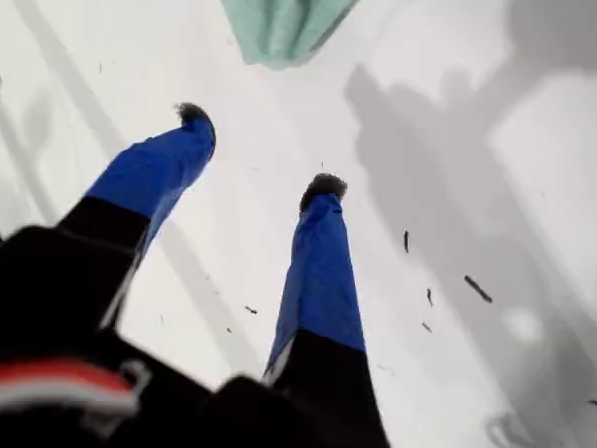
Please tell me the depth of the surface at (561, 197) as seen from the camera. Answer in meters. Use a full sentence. Along the camera's viewing axis, the surface at (561, 197) is 0.193 m out.
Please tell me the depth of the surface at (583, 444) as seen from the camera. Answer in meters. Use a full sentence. Along the camera's viewing axis, the surface at (583, 444) is 0.212 m out.
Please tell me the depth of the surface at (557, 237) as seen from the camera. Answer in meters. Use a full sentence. Along the camera's viewing axis, the surface at (557, 237) is 0.196 m out.
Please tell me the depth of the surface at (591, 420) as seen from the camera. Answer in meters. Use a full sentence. Along the camera's viewing axis, the surface at (591, 420) is 0.208 m out.
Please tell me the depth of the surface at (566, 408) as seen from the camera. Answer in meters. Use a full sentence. Along the camera's viewing axis, the surface at (566, 408) is 0.213 m out.
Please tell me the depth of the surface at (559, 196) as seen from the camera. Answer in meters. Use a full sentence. Along the camera's viewing axis, the surface at (559, 196) is 0.193 m out.
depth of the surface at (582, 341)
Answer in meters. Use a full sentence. Relative to the camera, the surface at (582, 341) sits at a depth of 0.199 m.
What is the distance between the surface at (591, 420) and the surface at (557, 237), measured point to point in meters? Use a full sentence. The distance from the surface at (591, 420) to the surface at (557, 237) is 0.082 m.
